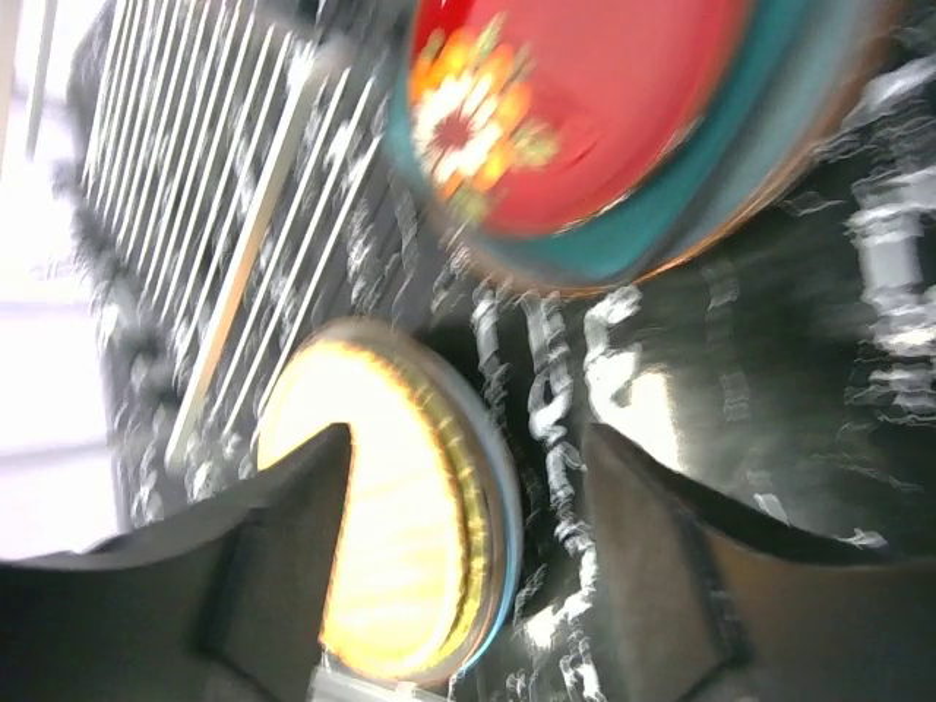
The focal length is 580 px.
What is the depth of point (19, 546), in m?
0.720
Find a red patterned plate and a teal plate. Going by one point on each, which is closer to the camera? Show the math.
Red patterned plate: at (547, 103), depth ~ 23.5 cm
Teal plate: at (810, 95), depth ~ 16.7 cm
Depths: 16.7 < 23.5
Closer: teal plate
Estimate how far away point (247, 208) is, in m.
0.485
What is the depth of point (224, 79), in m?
0.499
